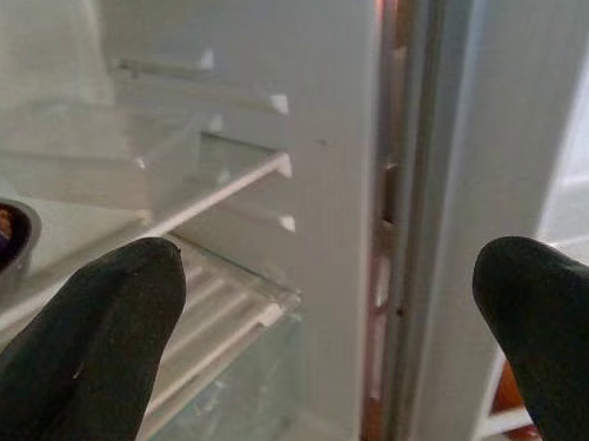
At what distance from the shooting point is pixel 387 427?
558mm

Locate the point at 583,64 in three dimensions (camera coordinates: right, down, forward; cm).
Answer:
(15.2, -8.2, 24.9)

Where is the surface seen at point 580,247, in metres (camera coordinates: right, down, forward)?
(0.225, 0.021, 0.371)

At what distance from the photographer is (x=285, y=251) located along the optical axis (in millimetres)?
477

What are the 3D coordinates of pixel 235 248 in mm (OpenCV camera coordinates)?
(-63, 31, 515)

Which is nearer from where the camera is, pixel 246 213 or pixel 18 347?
pixel 18 347

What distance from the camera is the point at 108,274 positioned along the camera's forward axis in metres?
0.07

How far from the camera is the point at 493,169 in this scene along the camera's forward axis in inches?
12.73

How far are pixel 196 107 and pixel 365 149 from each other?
0.552 ft

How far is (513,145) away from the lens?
30.3cm

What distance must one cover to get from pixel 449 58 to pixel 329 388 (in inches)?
15.12

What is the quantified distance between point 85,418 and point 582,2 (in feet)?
0.92

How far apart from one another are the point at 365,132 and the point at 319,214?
0.311ft

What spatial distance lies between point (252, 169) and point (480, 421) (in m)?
0.30

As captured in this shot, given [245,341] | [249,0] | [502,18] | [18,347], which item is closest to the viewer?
[18,347]

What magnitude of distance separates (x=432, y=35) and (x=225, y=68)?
0.17m

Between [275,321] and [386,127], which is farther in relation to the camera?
[275,321]

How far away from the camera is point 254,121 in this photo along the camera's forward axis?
41.7 cm

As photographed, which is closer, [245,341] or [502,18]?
[502,18]

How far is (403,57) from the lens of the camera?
33.7 cm

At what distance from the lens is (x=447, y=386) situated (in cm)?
44.5

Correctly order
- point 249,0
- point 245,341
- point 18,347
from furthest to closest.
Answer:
point 245,341 → point 249,0 → point 18,347

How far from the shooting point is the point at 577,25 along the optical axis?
24.4 cm
